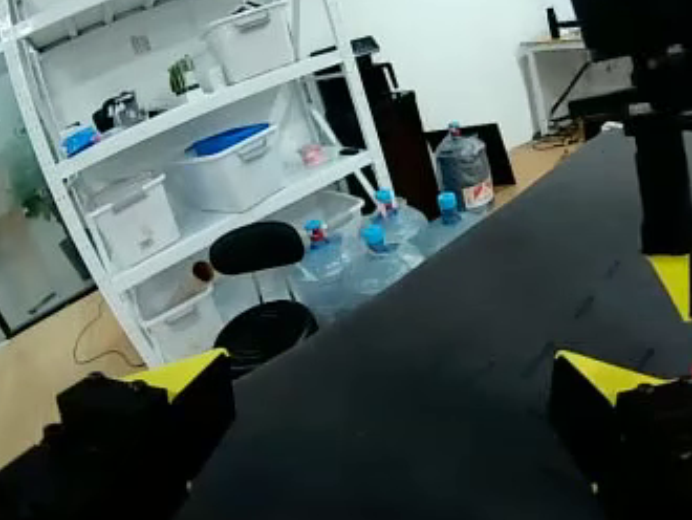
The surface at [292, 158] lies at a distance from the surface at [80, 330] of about 166 cm.
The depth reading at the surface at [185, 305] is 143 cm.
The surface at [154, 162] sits 160 cm from the camera.
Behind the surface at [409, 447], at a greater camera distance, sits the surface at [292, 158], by 151 cm.
